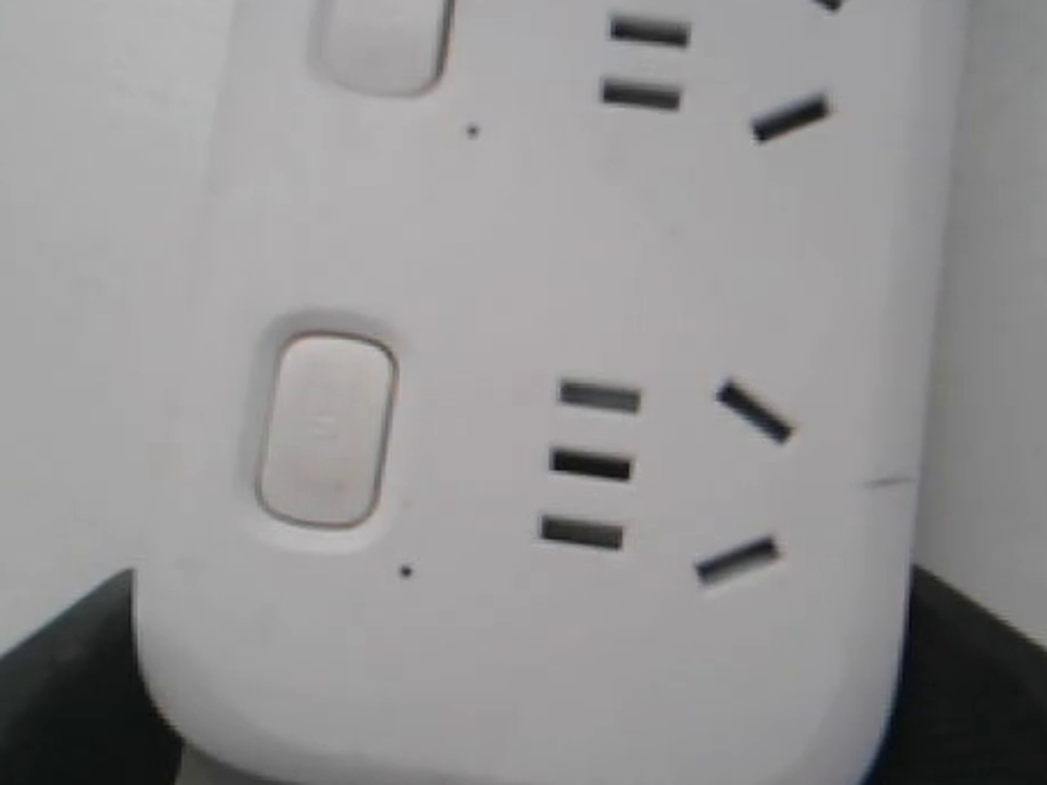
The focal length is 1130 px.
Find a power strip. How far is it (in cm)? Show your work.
Location: (545, 464)
Opposite edges: (196, 305), (927, 379)
Size in pixels = sqrt((927 - 196)**2 + (379 - 305)**2) = 735 px
True size ~ 6.6 cm
Depth = focal length * true size / size in pixels = 1130 * 6.6 / 735 = 10.1 cm
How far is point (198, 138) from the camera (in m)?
0.137
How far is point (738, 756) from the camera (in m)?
0.095
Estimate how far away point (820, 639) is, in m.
0.096
